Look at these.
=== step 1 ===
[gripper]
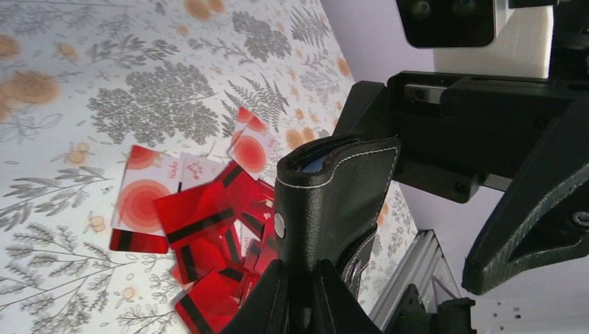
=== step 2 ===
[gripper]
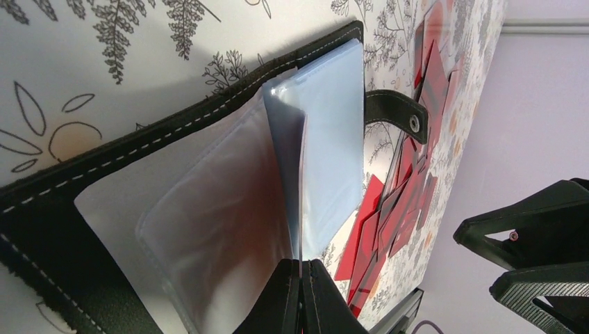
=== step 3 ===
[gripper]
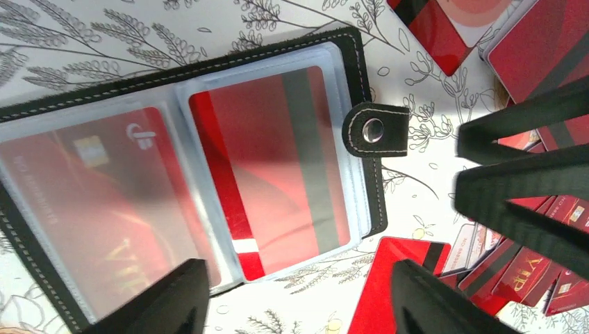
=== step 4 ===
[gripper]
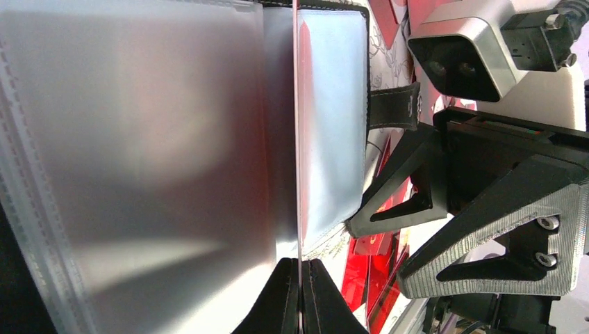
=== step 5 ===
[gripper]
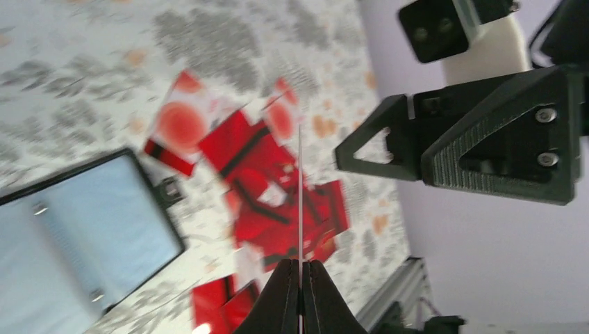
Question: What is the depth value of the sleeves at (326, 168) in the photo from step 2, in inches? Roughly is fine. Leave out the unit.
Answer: 5

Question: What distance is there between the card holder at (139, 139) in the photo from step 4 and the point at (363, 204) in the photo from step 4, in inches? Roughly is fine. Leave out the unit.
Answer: 5

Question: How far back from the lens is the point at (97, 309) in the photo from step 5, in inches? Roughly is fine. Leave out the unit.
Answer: 8

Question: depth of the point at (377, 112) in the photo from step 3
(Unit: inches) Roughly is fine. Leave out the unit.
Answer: 5

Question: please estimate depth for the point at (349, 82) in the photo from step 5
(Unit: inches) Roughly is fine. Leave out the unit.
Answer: 24

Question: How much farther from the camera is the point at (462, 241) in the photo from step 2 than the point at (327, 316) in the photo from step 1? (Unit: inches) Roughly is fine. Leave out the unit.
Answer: 4

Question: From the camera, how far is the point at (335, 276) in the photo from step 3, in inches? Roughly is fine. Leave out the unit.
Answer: 7

